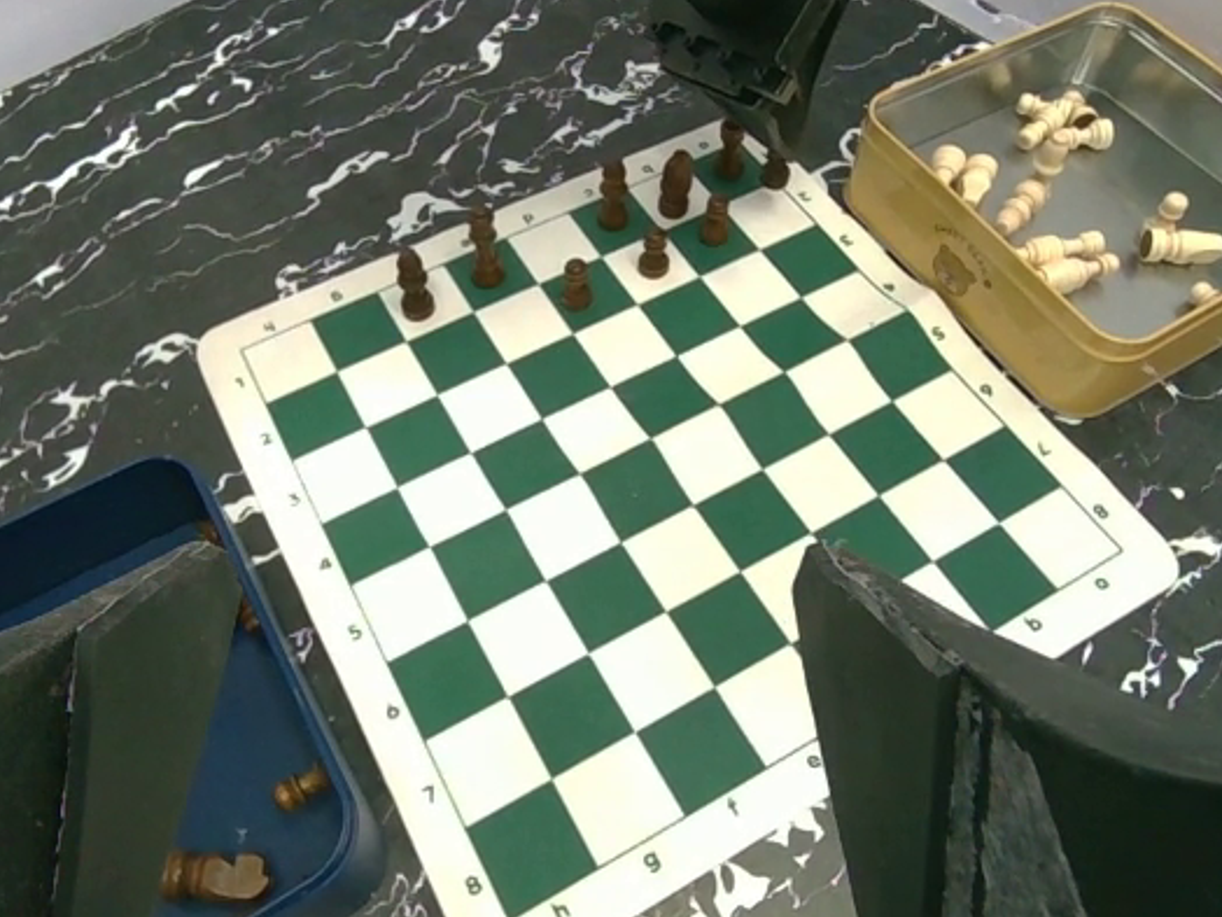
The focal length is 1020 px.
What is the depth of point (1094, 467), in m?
0.45
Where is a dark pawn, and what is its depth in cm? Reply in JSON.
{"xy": [651, 262], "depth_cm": 51.3}
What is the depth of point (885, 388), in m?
0.48
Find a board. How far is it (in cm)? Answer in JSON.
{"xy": [549, 477], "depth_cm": 45.7}
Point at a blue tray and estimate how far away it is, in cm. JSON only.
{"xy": [33, 563], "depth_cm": 41.3}
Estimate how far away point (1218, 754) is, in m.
0.07
